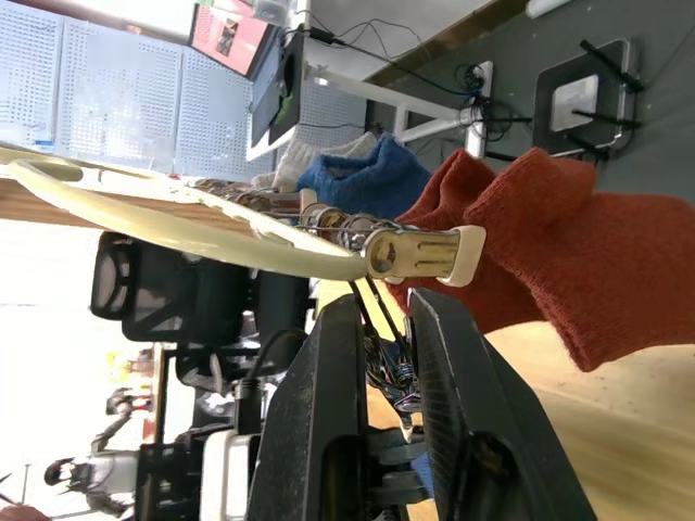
Is the spot at [289, 22] farther from the camera than the end clip at pixel [414, 255], or is it the other way around?
Answer:
The spot at [289, 22] is further.
Is the spot at [548, 89] farther from the camera than the spot at [388, 267], or is it the other way around?
Answer:
The spot at [548, 89] is further.
Is the spot at [592, 177] farther from the camera than the spot at [624, 402], or is it the other way around?
Answer:
The spot at [624, 402] is further.
what is distance of the spot at [631, 432] to the camera
Measure in cm.
Answer:
About 27.8 centimetres from the camera.
How far into the scene is the spot at [617, 504], counting from the camera? Measure in cm.
Answer:
The spot at [617, 504] sits about 27.8 centimetres away.
Give the 3D distance separating the end clip at pixel [414, 255] and the spot at [592, 177]. Measure in cm.
Answer:
They're about 9.1 centimetres apart.
